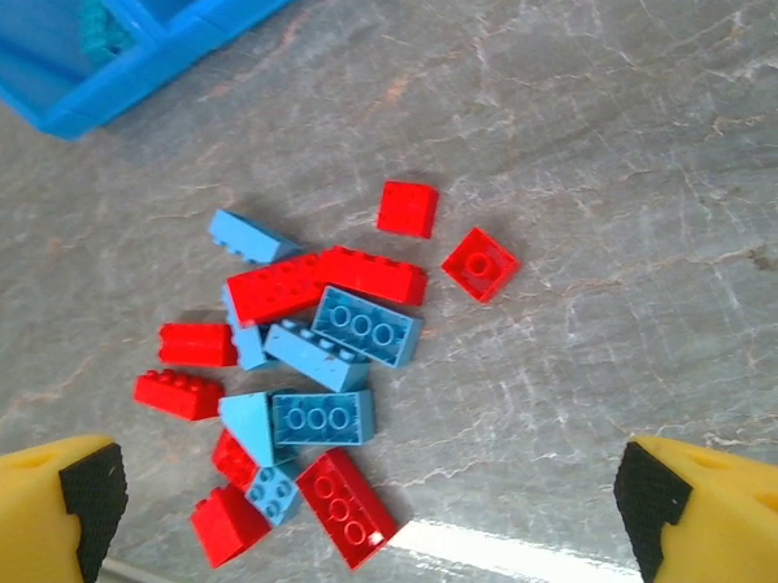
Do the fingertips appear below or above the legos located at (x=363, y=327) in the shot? below
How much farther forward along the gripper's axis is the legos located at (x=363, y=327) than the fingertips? 20.7 cm
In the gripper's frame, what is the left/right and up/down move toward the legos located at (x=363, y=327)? 0.3 cm to the left / 10.5 cm down
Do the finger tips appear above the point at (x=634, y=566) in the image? yes
